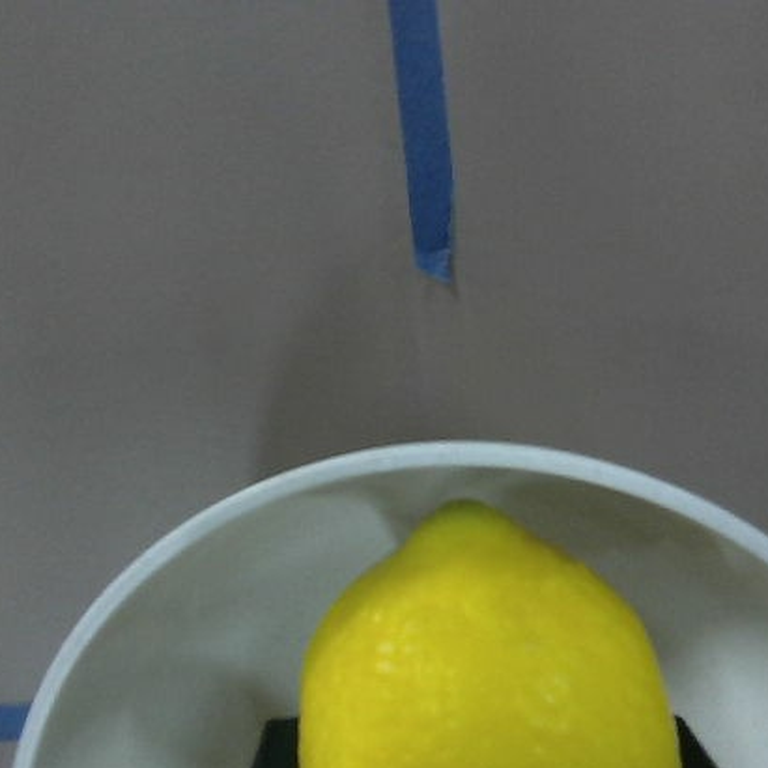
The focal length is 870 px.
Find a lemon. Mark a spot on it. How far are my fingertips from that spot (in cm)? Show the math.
Where the fingertips would meet: at (473, 761), depth ~ 16.0 cm
Lemon: at (490, 752), depth ~ 12.9 cm
Forward = object depth - fingertip depth = 12.9 - 16.0 = -3.1 cm
Right of the fingertips ~ 0.0 cm
Down from the fingertips ~ -1.2 cm
Straight-line distance = sqrt(forward**2 + right**2 + down**2) = sqrt((-3.1)**2 + 0.0**2 + (-1.2)**2) = 3.3 cm
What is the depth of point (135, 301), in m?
0.195
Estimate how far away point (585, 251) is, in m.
0.183
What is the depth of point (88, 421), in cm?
20.2
